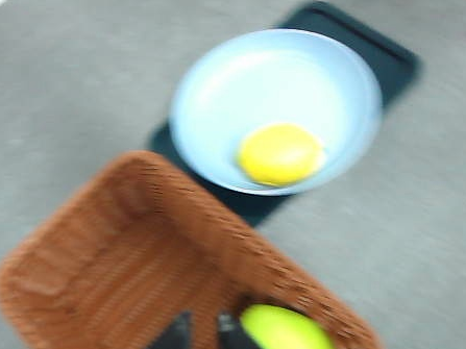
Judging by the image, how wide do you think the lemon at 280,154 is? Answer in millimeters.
73 millimeters

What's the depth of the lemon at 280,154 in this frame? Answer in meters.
0.425 meters

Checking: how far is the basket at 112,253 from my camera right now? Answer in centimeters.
47.3 centimeters

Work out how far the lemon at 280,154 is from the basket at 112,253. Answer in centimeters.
19.1 centimeters

